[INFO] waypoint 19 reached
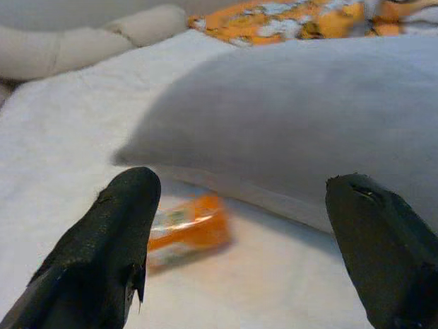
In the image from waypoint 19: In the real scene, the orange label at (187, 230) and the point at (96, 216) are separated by 9 inches, point to point.
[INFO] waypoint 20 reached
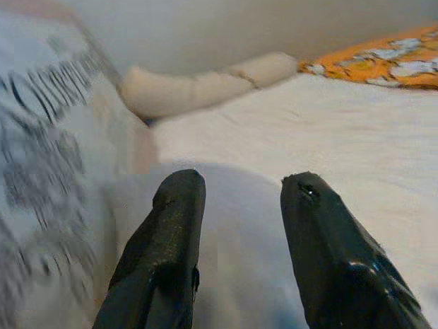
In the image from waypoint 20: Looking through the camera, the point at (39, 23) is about 19 inches away.
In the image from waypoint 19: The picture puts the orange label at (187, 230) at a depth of 12 inches.
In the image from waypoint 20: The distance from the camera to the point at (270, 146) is 27 inches.
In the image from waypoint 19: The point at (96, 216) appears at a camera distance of 3 inches.
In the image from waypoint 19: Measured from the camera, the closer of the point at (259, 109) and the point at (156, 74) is the point at (259, 109).
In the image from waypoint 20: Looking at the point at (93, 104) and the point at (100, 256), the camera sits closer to the point at (100, 256).
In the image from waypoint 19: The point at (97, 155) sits 20 inches from the camera.
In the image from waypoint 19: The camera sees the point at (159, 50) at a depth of 37 inches.
